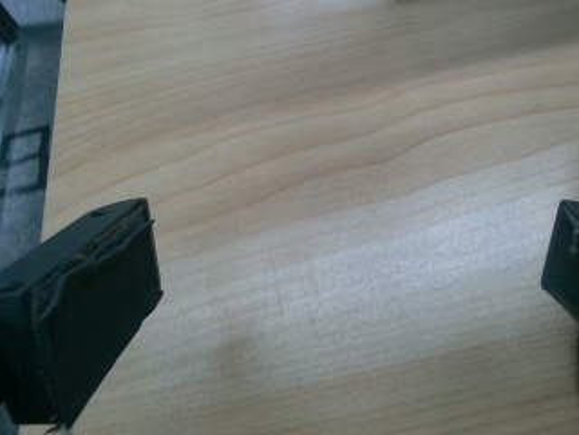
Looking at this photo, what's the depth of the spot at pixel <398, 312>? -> Roughly 0.120 m
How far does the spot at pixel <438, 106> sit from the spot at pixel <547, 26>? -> Roughly 0.074 m
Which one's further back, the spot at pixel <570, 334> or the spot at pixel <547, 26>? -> The spot at pixel <547, 26>
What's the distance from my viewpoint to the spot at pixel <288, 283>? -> Roughly 0.129 m
